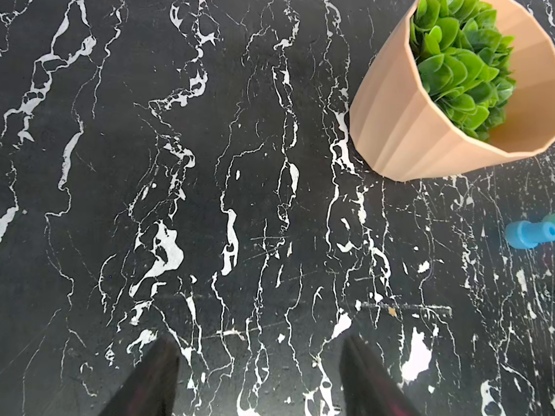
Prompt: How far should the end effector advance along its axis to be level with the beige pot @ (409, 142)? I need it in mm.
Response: Approximately 164 mm.

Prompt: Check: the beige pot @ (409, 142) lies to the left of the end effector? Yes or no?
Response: No.

